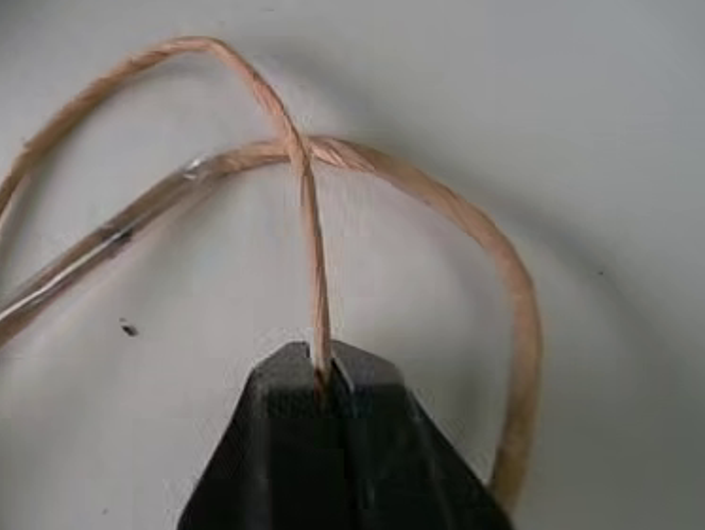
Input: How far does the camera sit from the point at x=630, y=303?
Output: around 0.107 m
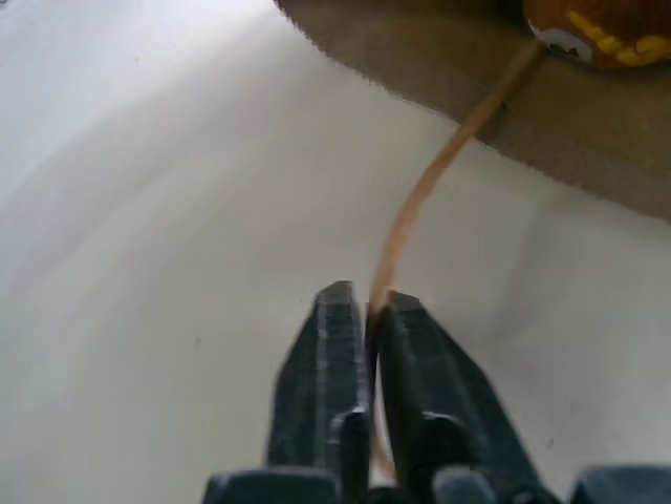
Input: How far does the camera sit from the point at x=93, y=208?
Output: around 0.215 m
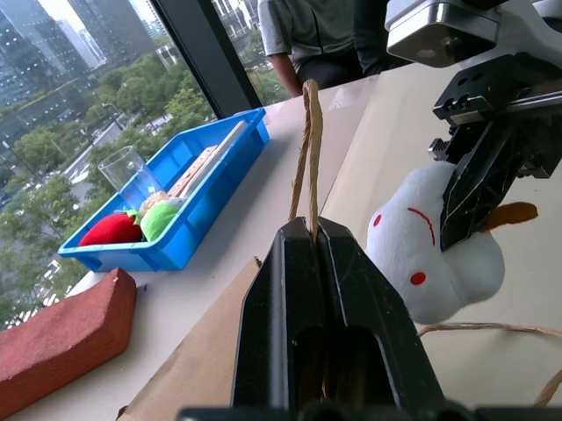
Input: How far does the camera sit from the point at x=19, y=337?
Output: around 0.428 m
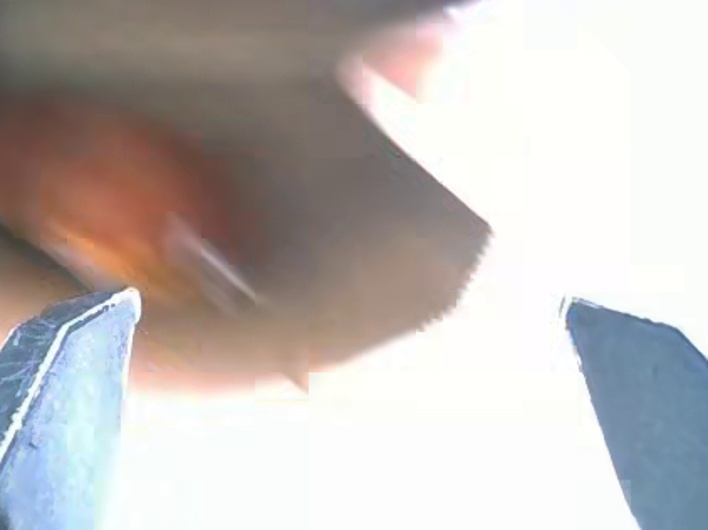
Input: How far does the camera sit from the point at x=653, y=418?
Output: around 0.088 m
